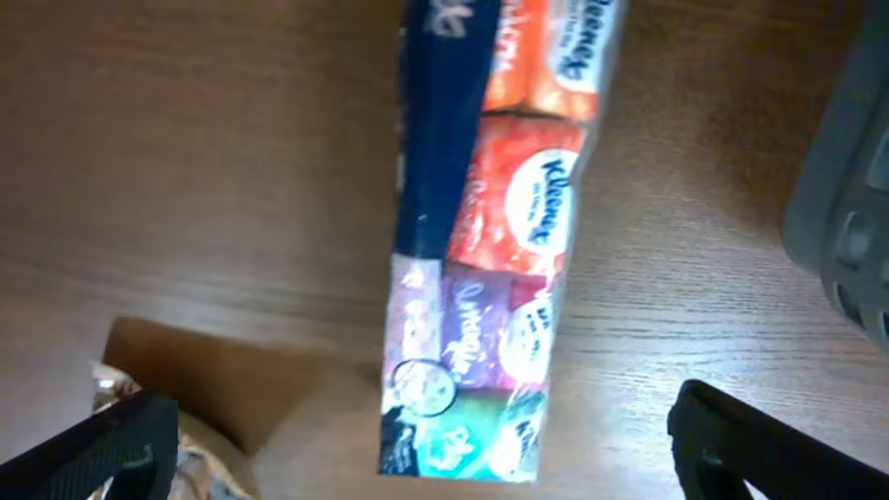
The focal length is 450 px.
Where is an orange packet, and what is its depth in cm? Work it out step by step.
Position in the image: (566, 81)
Endpoints: (536, 47), (604, 61)
Apparent size = sqrt((604 - 536)^2 + (61 - 47)^2) = 69 px
True size: about 2.2 cm
Depth = focal length * true size / apparent size = 450 * 2.2 / 69 = 14.3 cm
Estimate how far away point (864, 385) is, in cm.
25.3
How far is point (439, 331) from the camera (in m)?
0.169
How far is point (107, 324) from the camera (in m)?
0.236
